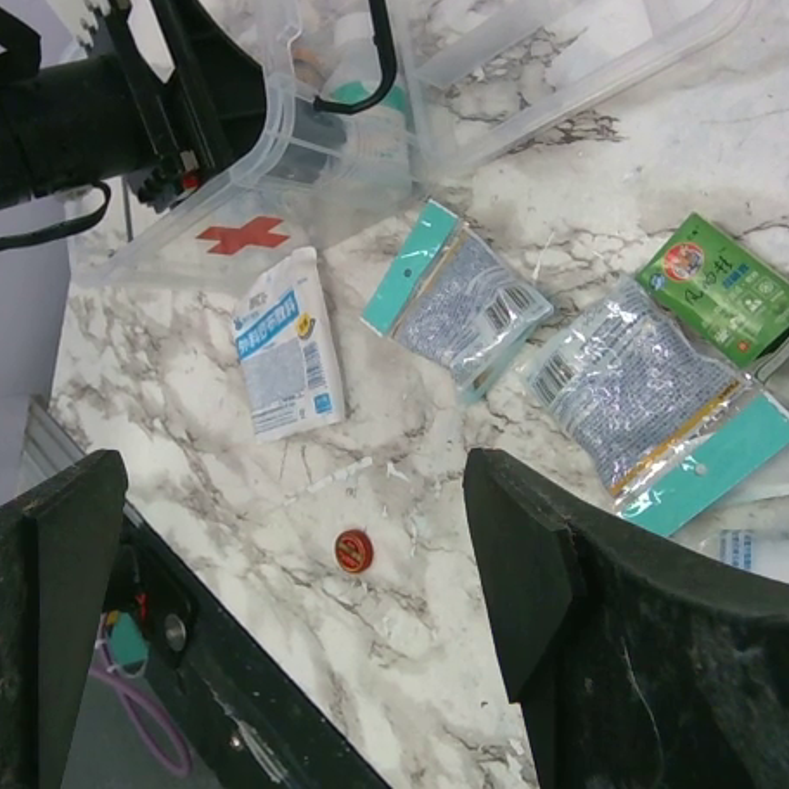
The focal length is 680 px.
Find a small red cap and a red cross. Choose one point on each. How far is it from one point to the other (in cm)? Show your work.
Small red cap: at (353, 551), depth ≈ 41.3 cm
Red cross: at (258, 234), depth ≈ 40.9 cm
Difference across the image ≈ 19.9 cm
Depth difference = 41.3 - 40.9 = 0.4 cm
Distance = √(difference across the image² + depth difference²) = √(19.9² + 0.4²) = 19.9 cm
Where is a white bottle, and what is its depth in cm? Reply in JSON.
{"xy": [374, 166], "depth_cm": 35.6}
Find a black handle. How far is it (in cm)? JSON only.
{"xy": [331, 106], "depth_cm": 30.9}
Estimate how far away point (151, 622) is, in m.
0.592
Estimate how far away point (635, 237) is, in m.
0.299
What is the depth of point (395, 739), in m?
0.397
